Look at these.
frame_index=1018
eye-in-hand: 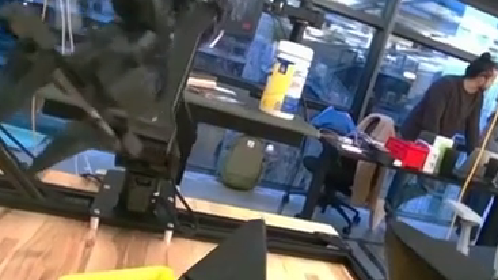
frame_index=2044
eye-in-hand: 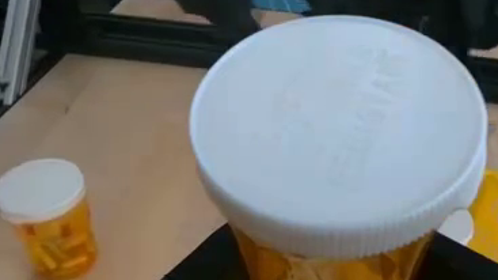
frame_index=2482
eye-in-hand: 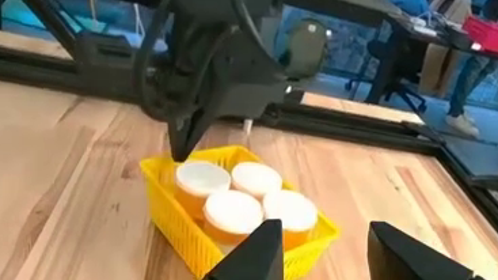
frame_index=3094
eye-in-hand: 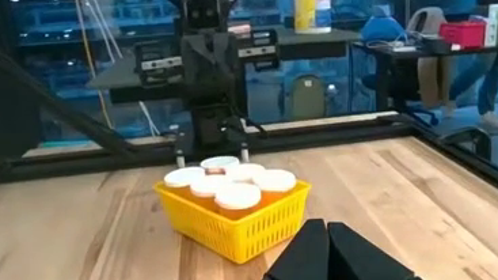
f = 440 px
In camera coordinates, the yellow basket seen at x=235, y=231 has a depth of forty-one centimetres.
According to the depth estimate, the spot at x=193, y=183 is forty-eight centimetres from the camera.
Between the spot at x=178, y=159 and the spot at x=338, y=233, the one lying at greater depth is the spot at x=178, y=159.
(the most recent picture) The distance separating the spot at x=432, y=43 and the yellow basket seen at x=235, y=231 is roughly two hundred forty centimetres.
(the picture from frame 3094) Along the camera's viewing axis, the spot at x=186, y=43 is fifty-four centimetres out.
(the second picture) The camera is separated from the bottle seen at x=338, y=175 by six centimetres.
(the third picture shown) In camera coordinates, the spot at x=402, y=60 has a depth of three hundred eighteen centimetres.
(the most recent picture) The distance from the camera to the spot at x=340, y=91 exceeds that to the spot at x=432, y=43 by one hundred sixteen centimetres.
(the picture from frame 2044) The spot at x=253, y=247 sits seven centimetres from the camera.
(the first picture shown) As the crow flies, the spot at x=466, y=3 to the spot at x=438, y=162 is one hundred eighty centimetres.
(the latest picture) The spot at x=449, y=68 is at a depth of three hundred twenty-five centimetres.
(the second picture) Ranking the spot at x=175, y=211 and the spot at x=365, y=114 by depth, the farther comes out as the spot at x=175, y=211.
